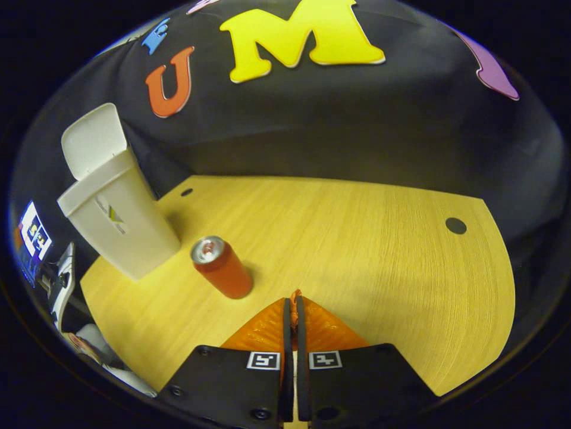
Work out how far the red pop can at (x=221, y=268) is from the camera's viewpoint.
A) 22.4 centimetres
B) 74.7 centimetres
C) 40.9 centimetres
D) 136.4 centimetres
A)
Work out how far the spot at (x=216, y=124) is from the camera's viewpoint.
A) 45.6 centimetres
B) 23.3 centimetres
A)
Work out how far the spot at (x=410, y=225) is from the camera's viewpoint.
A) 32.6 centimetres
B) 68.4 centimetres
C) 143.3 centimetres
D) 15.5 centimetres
A)
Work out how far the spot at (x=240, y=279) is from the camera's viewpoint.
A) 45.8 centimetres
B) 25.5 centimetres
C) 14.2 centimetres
B)
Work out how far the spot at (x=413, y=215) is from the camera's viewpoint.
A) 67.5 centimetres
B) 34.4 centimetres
B)
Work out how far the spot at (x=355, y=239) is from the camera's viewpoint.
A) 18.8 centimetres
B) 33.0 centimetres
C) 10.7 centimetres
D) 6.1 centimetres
B)
